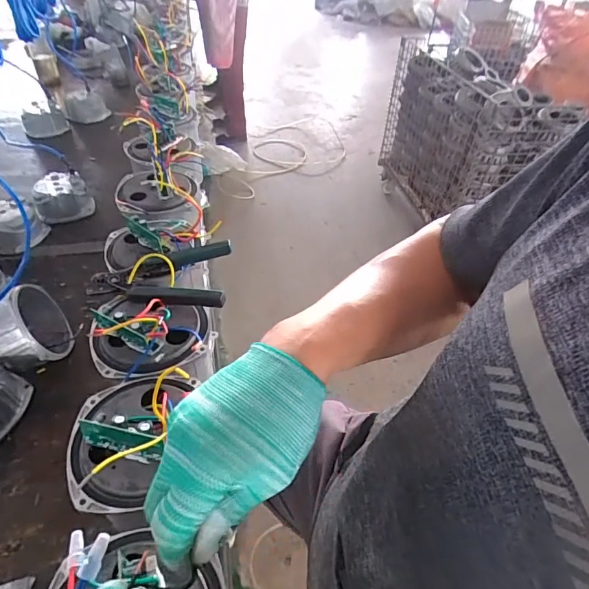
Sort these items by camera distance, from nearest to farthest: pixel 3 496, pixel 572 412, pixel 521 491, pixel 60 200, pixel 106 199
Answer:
pixel 572 412 < pixel 521 491 < pixel 3 496 < pixel 60 200 < pixel 106 199

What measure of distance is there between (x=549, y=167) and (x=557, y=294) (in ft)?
0.38

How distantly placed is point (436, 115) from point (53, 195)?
1.80 metres

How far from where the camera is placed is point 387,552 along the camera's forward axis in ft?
1.00

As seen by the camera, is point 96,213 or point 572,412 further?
point 96,213

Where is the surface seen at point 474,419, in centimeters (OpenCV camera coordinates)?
(10.2, 7.1, 24.1)

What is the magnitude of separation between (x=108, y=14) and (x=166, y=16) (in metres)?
1.09

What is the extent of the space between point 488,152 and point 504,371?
5.982 feet

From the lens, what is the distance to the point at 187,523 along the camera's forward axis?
0.23 m

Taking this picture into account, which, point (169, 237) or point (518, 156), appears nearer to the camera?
point (169, 237)

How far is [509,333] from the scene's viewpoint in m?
0.23

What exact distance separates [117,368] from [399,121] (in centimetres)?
241.3

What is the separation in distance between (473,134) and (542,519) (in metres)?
1.94

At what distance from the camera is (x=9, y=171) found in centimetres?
123.4

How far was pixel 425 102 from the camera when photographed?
2208 mm

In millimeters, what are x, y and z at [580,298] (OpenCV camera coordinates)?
(138, 2, 205)

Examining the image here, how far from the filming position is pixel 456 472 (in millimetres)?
255

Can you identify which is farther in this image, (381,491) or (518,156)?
(518,156)

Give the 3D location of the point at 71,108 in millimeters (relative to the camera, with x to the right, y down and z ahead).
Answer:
(-777, -646, 1477)

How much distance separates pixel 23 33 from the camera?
1.19 metres

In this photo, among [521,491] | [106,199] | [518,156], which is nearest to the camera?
[521,491]

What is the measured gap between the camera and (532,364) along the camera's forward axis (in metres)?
0.21

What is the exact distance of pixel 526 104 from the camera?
1.75 m
